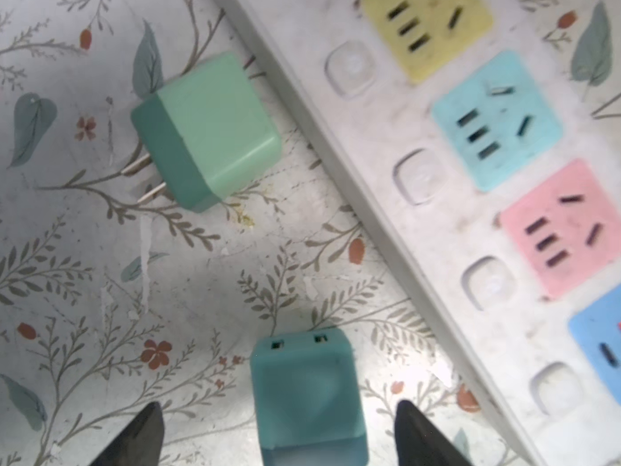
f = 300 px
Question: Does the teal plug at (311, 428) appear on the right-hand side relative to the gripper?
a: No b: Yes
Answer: b: Yes

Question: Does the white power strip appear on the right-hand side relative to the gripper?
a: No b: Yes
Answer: b: Yes

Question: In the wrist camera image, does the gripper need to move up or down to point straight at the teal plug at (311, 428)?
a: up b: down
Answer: b: down

